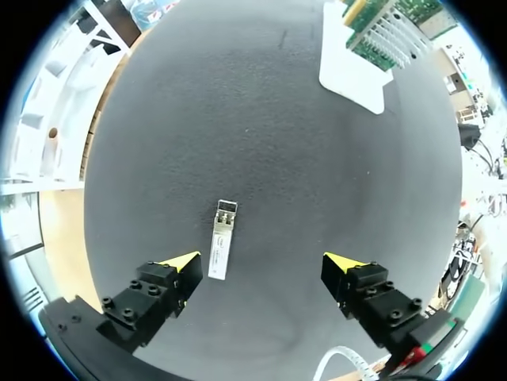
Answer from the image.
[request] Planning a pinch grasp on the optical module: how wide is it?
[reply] 15mm
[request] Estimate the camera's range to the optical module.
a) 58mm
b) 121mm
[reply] b
